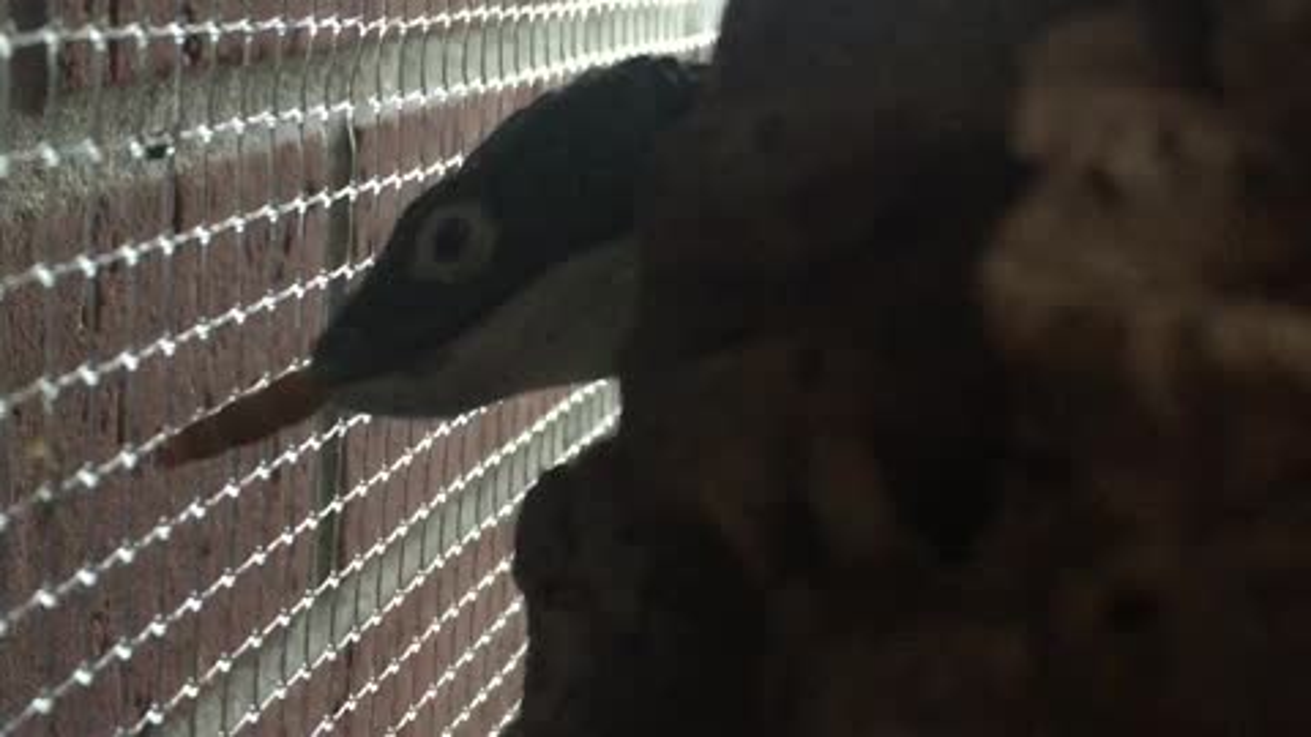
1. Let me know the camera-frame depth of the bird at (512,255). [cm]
33.2 centimetres
